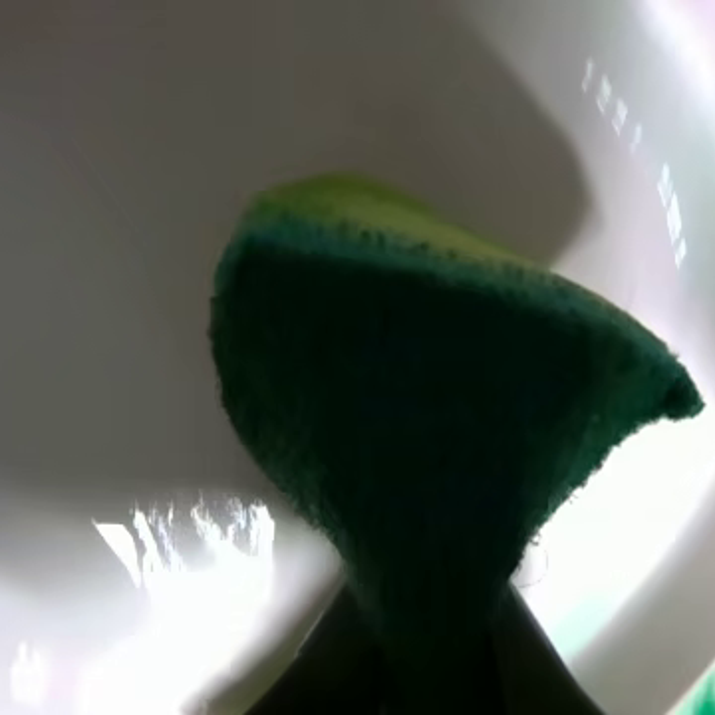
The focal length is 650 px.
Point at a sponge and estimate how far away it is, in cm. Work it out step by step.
Pixel: (422, 437)
Edges: (213, 298), (543, 524)
Size in the image = √((543 - 213)² + (524 - 298)²) = 400 px
Actual size ≈ 4.4 cm
Depth = focal length × actual size / size in the image = 650 × 4.4 / 400 = 7.2 cm
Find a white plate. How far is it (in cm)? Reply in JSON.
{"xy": [26, 239], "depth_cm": 7.5}
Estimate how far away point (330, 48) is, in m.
0.080
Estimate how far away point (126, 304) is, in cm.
8.2
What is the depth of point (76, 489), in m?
0.088
